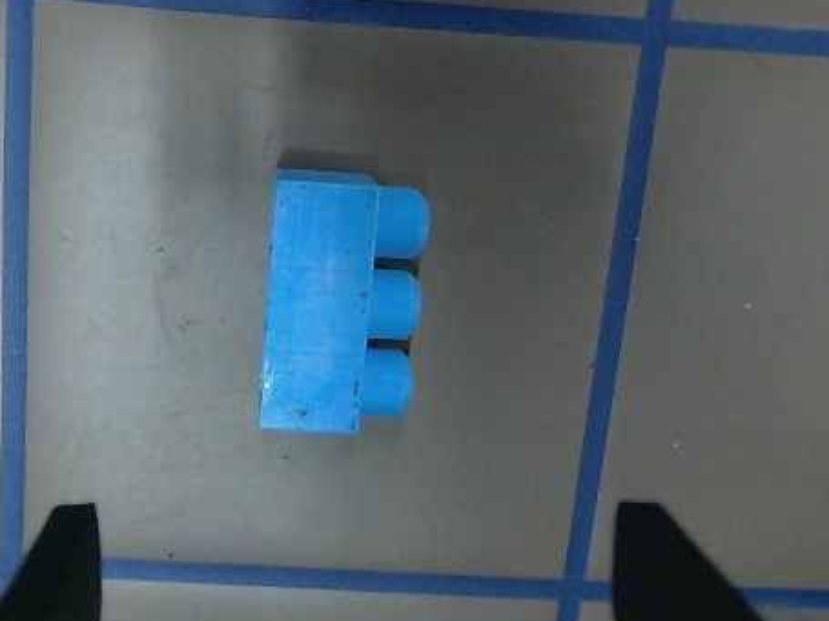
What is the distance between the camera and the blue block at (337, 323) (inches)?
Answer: 12.2 in
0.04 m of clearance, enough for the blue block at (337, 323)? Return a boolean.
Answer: False
